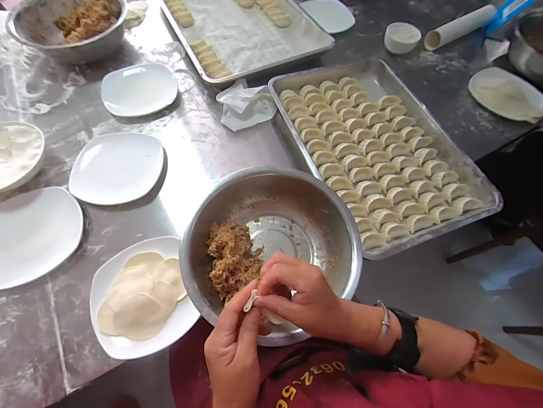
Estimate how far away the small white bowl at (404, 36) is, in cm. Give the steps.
Edge pixels: (383, 37), (421, 36)
True span: about 11.3 cm
Span in pixels = sqrt((421 - 383)^2 + (37 - 36)^2) = 38 px
Focal length: about 240 px
Distance = focal length * true span / span in pixels = 240 * 11.3 / 38 = 71.4 cm
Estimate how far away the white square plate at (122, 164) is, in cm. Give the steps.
Edge pixels: (71, 170), (162, 170)
True span: about 19.5 cm
Span in pixels = 162 - 71 = 91 px
Distance = focal length * true span / span in pixels = 240 * 19.5 / 91 = 51.4 cm
